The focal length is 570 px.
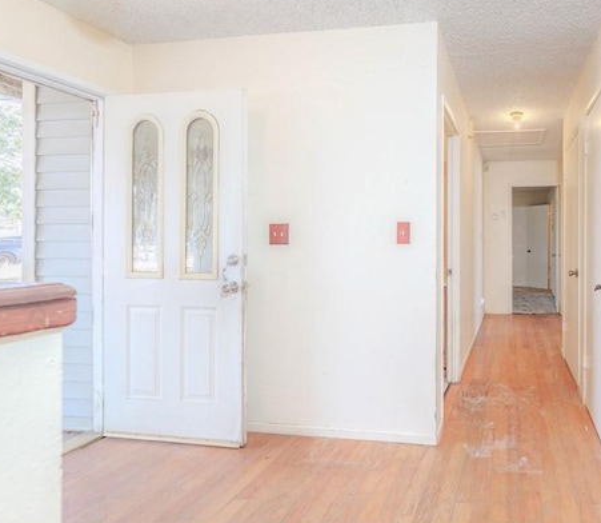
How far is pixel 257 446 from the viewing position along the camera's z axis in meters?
3.20

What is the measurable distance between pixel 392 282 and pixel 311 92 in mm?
1198

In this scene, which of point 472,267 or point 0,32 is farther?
point 472,267

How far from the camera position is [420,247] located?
10.3ft

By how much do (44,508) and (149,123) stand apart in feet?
9.99

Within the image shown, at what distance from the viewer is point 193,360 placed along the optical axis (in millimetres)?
3244

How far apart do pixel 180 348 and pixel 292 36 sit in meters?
1.93

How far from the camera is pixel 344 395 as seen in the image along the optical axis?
330 centimetres

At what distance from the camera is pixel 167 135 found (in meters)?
3.28

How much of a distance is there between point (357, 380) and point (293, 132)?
1.49 metres

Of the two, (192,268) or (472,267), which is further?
(472,267)

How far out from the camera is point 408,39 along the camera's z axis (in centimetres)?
313

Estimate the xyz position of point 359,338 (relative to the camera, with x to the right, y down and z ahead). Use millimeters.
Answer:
(338, 437, 3258)

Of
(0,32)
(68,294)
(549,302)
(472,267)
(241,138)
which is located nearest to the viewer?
(68,294)

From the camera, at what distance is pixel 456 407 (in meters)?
3.86

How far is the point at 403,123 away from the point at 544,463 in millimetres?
1935

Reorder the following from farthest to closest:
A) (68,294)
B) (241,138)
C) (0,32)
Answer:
(241,138) > (0,32) > (68,294)

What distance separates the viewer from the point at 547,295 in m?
10.6

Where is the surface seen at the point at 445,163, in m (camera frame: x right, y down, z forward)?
(1.14, -0.77, 4.41)

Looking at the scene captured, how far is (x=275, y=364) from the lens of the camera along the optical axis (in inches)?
134

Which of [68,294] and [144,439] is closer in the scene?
[68,294]

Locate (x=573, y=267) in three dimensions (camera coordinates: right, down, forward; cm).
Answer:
(224, 5, 458)

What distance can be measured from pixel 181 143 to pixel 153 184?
30 centimetres
